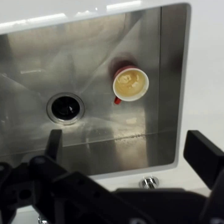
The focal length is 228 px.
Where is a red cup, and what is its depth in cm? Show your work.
Location: (131, 83)
Opposite edges: (112, 85), (149, 81)
Span in pixels = √((149 − 112)² + (85 − 81)²) = 37 px
Physical span ≈ 9.5 cm
Depth = focal length × physical span ÷ span in pixels = 228 × 9.5 ÷ 37 = 58.5 cm
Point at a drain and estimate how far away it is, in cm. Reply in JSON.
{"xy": [65, 108], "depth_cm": 70.4}
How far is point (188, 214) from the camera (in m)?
0.083
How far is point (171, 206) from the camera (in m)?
0.087
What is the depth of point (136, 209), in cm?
7.5
